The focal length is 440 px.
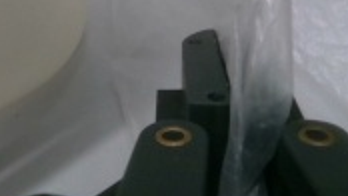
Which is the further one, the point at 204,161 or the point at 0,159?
the point at 0,159

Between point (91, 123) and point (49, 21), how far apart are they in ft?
0.123

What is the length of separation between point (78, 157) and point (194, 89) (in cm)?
5.9

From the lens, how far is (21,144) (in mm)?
133

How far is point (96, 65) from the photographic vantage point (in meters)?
0.143

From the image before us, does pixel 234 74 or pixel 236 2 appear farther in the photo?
pixel 236 2

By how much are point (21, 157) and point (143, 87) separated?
4.2 centimetres

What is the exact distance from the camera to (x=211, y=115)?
8.3cm

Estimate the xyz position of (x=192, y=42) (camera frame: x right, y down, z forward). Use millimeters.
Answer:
(5, -13, 104)

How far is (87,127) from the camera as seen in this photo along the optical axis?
0.136 m

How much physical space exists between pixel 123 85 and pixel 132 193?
74 millimetres

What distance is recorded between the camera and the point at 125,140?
134 millimetres

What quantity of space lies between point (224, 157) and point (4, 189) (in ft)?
0.241

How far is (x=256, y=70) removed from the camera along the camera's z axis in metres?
0.094

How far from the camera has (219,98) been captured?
0.086m

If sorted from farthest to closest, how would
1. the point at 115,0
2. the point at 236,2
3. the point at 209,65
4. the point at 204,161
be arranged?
1. the point at 115,0
2. the point at 236,2
3. the point at 209,65
4. the point at 204,161

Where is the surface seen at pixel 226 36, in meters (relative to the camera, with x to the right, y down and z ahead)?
(0.014, -0.016, 0.113)

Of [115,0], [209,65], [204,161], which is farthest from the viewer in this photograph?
[115,0]

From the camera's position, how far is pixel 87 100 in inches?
5.50

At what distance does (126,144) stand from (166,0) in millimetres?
51

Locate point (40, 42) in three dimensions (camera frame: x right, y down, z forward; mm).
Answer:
(-36, -15, 117)

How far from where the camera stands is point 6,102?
0.129m
